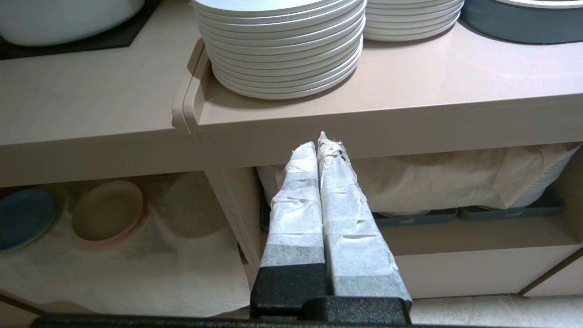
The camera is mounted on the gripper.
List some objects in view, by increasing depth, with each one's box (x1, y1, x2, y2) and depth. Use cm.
1. white plate: [198, 0, 364, 33], 32.6 cm
2. white plate: [194, 0, 348, 24], 33.2 cm
3. white plate: [199, 4, 366, 41], 33.8 cm
4. white plate: [199, 4, 365, 47], 34.8 cm
5. white plate: [200, 16, 363, 55], 36.9 cm
6. white plate: [213, 36, 363, 82], 37.7 cm
7. white plate: [205, 19, 365, 63], 38.2 cm
8. white plate: [213, 47, 362, 91], 39.4 cm
9. dark green container: [461, 0, 583, 44], 42.9 cm
10. black tray: [459, 186, 566, 221], 80.6 cm
11. blue plate: [0, 189, 55, 253], 84.6 cm

